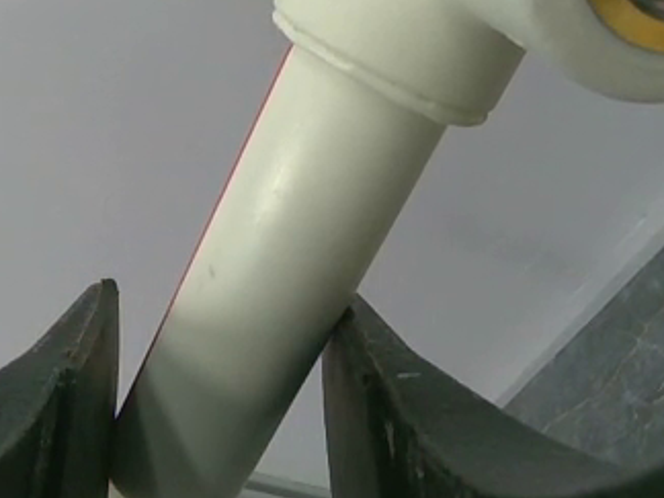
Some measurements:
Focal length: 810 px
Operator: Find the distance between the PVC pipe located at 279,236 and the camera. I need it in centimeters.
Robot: about 11.2 cm
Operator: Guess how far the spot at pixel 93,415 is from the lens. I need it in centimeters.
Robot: about 9.6 cm
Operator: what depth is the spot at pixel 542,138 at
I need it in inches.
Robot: about 20.9 in
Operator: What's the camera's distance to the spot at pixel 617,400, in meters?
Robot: about 0.566 m
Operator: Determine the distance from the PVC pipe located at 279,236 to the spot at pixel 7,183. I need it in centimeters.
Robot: about 43.7 cm
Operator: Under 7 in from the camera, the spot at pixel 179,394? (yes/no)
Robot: yes
